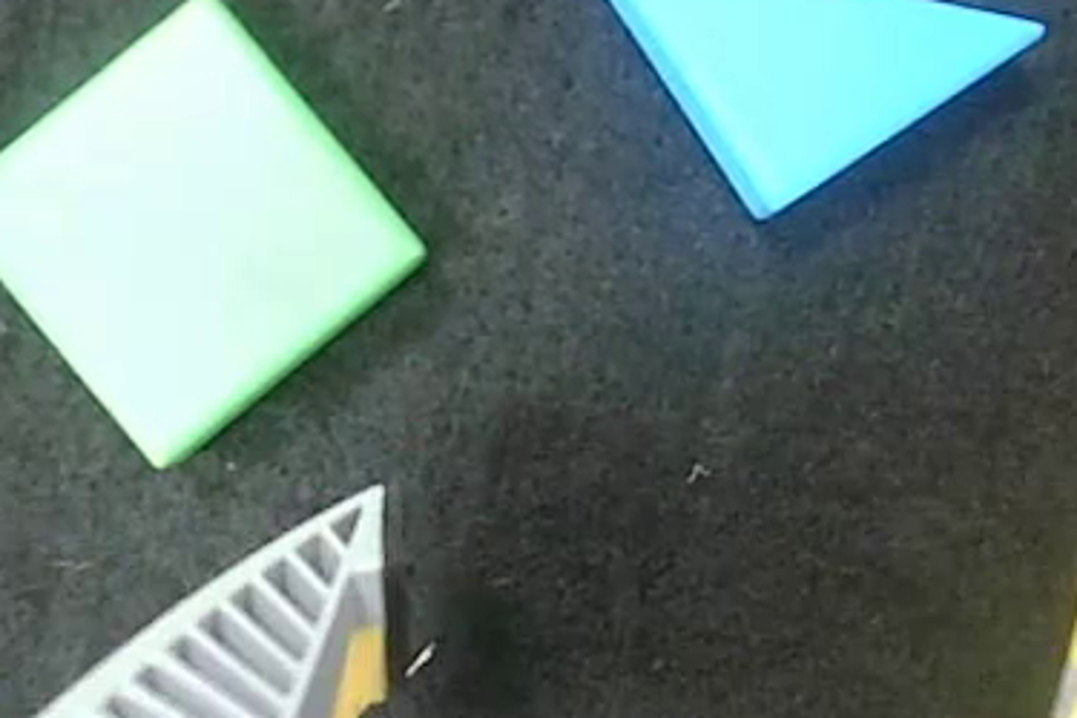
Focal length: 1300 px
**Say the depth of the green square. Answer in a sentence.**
The camera is 13.1 cm from the green square.

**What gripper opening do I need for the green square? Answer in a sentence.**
I'd say 3.5 cm.

